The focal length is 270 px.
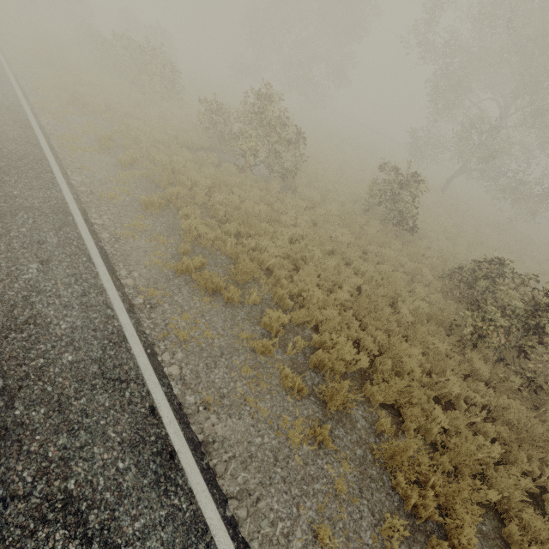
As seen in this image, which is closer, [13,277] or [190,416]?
[190,416]

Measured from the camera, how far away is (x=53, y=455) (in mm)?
3281

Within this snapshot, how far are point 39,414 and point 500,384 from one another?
971cm

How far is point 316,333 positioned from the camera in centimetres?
666

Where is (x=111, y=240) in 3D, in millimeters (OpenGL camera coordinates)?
(-3979, 825, -6684)

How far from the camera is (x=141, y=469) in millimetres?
3473

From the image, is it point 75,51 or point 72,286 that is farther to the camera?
point 75,51

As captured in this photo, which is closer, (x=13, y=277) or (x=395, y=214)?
(x=13, y=277)

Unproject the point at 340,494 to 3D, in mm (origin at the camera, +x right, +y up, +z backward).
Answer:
(990, -3319, -4141)

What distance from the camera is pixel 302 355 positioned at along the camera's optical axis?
5.91 metres

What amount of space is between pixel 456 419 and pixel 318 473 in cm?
344

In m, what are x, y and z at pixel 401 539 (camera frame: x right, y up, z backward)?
(1.67, -3.48, -3.59)

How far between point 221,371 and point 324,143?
80.1ft

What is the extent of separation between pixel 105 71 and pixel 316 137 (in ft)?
53.9

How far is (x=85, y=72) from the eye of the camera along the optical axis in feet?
54.4

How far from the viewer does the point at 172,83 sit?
18.5 meters

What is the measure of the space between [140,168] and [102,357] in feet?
26.2

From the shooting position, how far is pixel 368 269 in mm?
9438

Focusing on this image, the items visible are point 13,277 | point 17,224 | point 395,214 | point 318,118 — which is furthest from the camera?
point 318,118

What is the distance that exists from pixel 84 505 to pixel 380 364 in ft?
19.1

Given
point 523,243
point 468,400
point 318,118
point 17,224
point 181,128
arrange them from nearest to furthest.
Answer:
point 17,224 < point 468,400 < point 181,128 < point 523,243 < point 318,118

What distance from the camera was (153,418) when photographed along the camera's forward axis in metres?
3.97

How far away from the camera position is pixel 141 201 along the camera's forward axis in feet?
26.5
